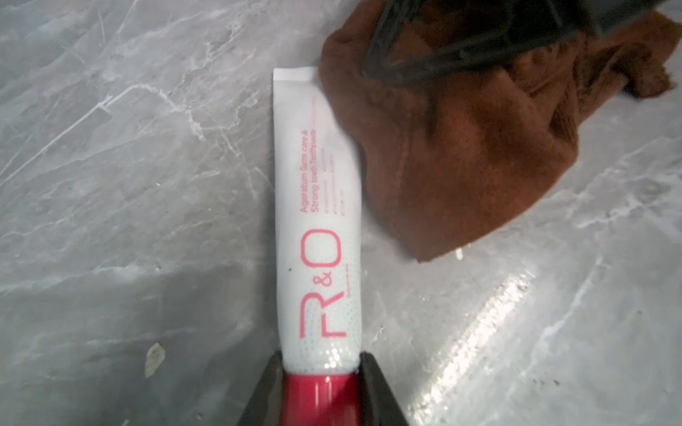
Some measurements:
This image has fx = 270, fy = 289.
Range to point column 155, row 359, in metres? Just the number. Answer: 0.116
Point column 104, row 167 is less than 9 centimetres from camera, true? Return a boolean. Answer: false
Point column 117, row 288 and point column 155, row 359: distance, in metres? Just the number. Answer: 0.038
